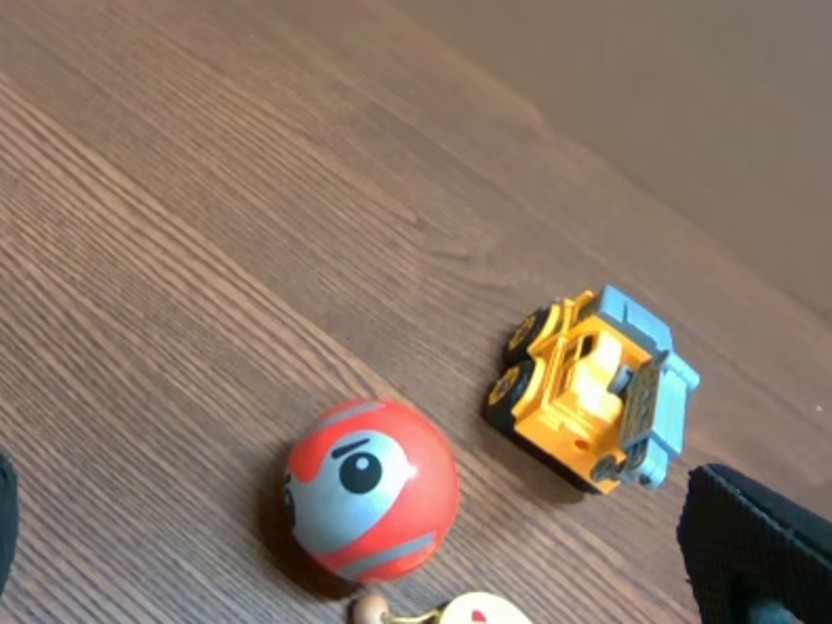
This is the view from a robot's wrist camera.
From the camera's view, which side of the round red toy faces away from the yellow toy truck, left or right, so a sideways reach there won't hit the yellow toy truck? Left
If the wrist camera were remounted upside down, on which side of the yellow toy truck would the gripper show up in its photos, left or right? Right
